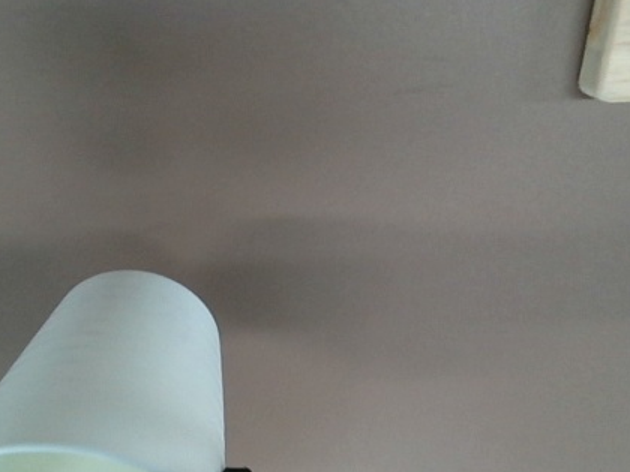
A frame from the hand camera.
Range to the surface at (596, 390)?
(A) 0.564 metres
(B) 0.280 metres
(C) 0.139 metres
B
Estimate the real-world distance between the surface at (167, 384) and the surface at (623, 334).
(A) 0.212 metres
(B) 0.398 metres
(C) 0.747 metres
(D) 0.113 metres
A
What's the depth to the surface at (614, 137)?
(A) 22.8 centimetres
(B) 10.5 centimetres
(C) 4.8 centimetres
A
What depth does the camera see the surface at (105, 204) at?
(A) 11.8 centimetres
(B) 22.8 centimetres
B
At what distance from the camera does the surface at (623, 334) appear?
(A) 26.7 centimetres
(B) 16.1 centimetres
A
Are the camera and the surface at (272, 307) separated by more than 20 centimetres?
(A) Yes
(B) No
A
